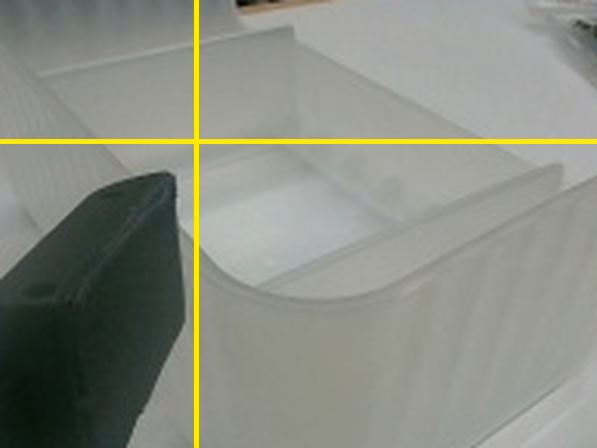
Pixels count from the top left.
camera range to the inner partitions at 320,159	32 cm.
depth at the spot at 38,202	25 cm.
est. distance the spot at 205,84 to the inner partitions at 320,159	6 cm.
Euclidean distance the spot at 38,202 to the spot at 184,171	8 cm.
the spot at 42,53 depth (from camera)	28 cm.
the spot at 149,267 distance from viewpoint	9 cm.
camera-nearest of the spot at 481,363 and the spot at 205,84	The spot at 481,363.
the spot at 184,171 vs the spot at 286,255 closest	The spot at 286,255.
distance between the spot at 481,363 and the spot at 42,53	21 cm.
